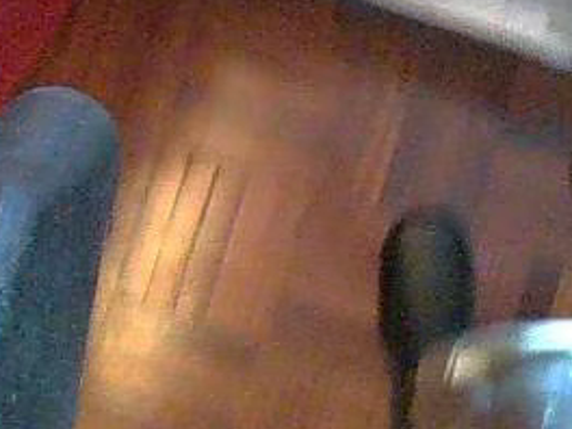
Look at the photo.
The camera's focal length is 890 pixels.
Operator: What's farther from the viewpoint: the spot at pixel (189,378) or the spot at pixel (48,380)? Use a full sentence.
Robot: In this photo, of the spot at pixel (189,378) and the spot at pixel (48,380), the more distant one is the spot at pixel (189,378).
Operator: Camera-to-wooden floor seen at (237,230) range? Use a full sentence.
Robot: The wooden floor seen at (237,230) appears at a camera distance of 681 mm.
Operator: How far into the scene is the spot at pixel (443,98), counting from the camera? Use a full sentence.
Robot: Looking through the camera, the spot at pixel (443,98) is about 652 mm away.
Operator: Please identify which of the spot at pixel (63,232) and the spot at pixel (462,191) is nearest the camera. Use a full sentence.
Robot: Depth-wise, of the spot at pixel (63,232) and the spot at pixel (462,191), the nearer is the spot at pixel (63,232).
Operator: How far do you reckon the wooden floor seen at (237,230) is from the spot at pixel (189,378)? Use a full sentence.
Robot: The spot at pixel (189,378) lies at a distance from the wooden floor seen at (237,230) of about 118 mm.
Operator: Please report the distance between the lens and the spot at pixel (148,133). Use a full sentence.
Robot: Relative to the camera, the spot at pixel (148,133) sits at a depth of 689 mm.
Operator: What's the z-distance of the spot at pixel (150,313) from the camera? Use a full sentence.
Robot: The depth of the spot at pixel (150,313) is 694 mm.
